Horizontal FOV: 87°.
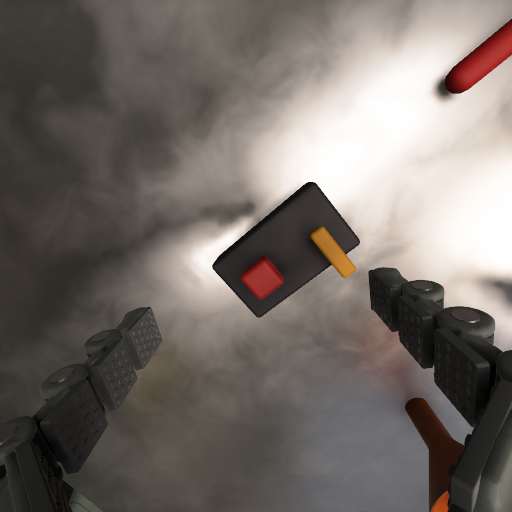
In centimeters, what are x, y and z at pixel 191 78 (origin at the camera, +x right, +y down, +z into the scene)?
(-5.7, -15.8, 24.2)

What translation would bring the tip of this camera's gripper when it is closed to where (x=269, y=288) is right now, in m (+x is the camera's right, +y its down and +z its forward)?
(0.009, 0.000, 0.081)

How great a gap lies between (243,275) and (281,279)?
0.105 ft

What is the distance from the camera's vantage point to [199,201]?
0.885ft

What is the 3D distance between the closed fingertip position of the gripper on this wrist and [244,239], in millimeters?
105

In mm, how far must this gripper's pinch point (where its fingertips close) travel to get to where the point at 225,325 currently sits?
169

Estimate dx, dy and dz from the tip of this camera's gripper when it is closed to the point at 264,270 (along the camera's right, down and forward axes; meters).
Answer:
(0.005, -0.016, 0.077)

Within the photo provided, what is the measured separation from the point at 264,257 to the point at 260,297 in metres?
0.034

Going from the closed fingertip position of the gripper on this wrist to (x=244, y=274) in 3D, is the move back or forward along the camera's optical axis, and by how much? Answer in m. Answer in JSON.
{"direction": "forward", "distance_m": 0.081}

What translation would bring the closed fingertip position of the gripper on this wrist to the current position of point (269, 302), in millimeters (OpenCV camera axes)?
(11, 16, 109)

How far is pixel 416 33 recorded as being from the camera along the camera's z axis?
22.4 cm

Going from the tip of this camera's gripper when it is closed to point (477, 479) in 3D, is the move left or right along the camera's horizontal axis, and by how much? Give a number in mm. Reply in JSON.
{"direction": "right", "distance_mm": 37}

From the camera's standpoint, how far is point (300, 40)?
230 mm

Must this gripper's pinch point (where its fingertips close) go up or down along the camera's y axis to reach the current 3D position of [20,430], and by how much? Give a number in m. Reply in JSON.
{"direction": "down", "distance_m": 0.023}

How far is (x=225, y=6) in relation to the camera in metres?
0.226

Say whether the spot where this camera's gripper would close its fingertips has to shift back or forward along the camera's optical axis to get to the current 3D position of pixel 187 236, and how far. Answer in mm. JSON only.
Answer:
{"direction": "forward", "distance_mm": 133}

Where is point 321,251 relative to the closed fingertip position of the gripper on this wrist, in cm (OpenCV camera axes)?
(5.6, -3.2, 9.3)

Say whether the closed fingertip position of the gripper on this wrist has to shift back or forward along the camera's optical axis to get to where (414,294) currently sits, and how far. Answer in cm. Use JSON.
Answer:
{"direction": "back", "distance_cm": 4.0}

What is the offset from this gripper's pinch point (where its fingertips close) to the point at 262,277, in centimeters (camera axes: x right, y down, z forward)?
(0.3, -1.0, 7.8)

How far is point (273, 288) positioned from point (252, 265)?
0.026m
